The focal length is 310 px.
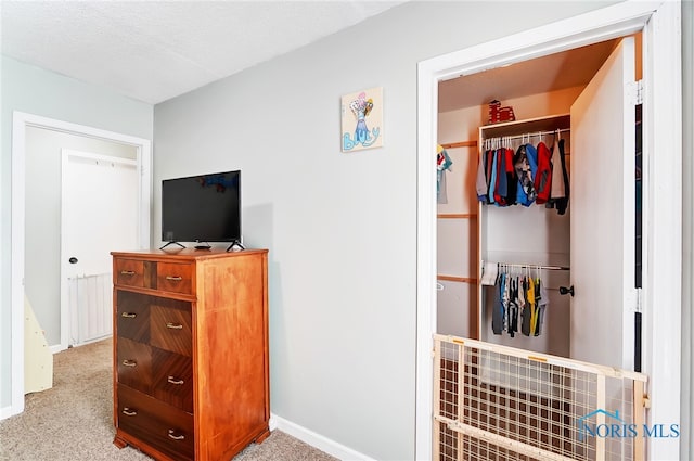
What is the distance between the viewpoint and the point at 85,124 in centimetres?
246

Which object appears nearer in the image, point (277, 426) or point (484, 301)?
point (277, 426)

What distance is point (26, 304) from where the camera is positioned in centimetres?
239

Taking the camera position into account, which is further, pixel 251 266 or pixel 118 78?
pixel 118 78

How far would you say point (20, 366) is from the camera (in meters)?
2.16

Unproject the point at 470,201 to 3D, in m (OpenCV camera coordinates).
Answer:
(1.14, -0.27, 2.89)

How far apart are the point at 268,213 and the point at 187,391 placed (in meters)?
1.10

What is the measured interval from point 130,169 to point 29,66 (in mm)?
1753

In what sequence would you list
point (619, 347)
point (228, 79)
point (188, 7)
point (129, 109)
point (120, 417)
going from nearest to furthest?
point (619, 347), point (188, 7), point (120, 417), point (228, 79), point (129, 109)

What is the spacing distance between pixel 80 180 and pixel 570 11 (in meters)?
4.37

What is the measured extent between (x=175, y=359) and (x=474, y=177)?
2680 millimetres

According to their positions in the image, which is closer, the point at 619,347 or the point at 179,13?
the point at 619,347

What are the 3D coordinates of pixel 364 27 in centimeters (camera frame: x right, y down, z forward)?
(10, -109, 168)

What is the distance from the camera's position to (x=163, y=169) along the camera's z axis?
2770 mm

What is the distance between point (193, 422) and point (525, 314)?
2.34m

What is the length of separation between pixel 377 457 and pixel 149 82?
9.76ft

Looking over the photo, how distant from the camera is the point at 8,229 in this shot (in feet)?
6.97

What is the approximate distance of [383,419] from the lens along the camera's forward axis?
1.64 metres

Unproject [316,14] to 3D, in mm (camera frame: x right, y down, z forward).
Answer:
(-161, -1126, 1634)

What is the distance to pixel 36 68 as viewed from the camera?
2209mm

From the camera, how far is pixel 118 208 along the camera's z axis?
12.3ft

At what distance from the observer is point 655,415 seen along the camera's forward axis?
107 cm

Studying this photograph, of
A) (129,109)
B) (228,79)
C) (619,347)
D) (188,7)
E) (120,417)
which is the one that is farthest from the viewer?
(129,109)
